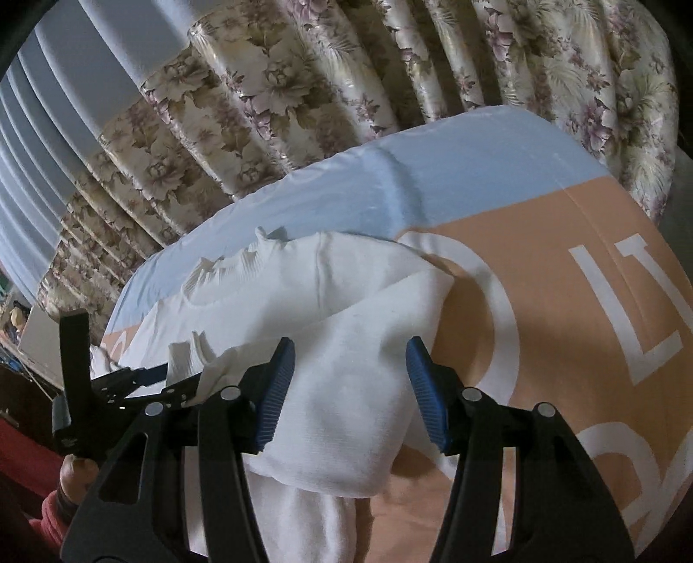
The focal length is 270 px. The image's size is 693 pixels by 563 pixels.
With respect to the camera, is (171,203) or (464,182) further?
(171,203)

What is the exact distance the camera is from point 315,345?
16.9 cm

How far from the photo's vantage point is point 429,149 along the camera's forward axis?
295 millimetres

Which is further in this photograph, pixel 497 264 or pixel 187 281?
pixel 187 281

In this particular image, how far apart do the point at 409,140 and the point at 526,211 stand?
0.681ft

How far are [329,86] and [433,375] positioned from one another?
61.1 centimetres

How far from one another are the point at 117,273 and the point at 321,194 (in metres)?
1.158

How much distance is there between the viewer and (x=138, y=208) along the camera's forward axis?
67.4cm

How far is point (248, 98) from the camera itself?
0.427 metres

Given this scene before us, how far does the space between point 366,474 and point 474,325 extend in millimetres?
109

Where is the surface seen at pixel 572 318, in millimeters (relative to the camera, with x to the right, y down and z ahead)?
(141, 26, 121)

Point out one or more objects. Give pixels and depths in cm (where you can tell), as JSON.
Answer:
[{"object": "cuff", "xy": [191, 360]}, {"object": "folded sleeve", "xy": [347, 381], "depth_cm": 14.5}]

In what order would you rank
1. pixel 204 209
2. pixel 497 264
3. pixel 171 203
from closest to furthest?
pixel 497 264 → pixel 171 203 → pixel 204 209

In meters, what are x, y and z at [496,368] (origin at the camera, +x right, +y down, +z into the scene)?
(0.086, 0.053, 0.131)

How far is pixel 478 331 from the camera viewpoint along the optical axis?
0.491 ft

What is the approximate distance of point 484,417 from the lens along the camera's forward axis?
62mm

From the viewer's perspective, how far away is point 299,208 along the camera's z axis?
34.4cm

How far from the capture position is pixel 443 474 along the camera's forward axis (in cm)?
10.7
